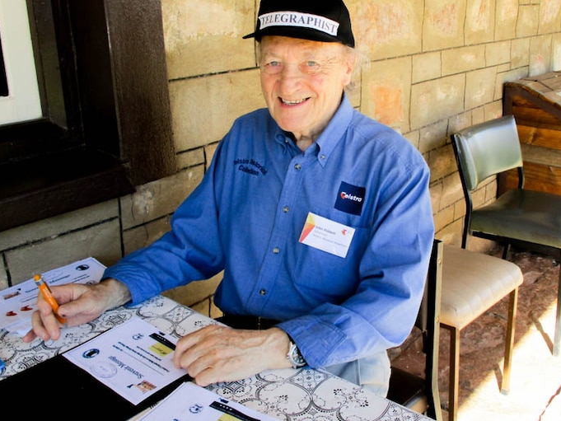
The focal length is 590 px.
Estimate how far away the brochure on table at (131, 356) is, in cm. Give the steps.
Endpoints: (62, 355), (185, 374)
Real size ≈ 24.6 cm
Size in pixels = √((185 - 62)² + (374 - 355)²) = 124 px
Depth = focal length × real size / size in pixels = 590 × 24.6 / 124 = 117.0 cm
